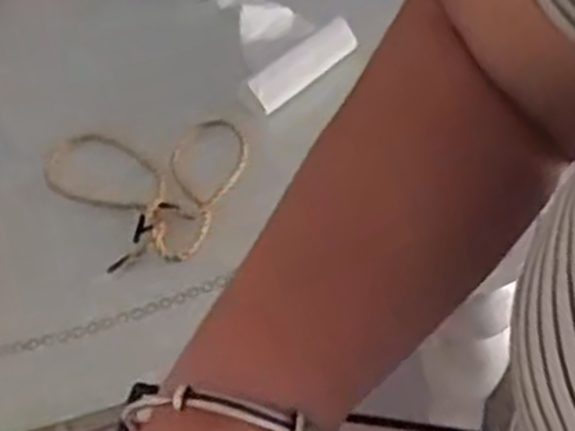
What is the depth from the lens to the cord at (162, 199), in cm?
68.7
